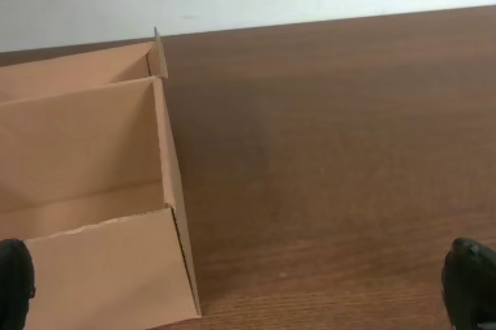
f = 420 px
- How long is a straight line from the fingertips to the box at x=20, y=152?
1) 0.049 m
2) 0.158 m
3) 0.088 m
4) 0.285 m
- 4) 0.285 m
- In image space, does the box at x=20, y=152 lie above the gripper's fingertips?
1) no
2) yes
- 2) yes
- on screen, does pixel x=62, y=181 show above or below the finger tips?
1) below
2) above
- 2) above
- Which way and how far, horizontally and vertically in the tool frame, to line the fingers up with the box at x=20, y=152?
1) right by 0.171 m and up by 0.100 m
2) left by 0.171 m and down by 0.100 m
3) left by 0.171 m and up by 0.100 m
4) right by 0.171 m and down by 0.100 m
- 2) left by 0.171 m and down by 0.100 m
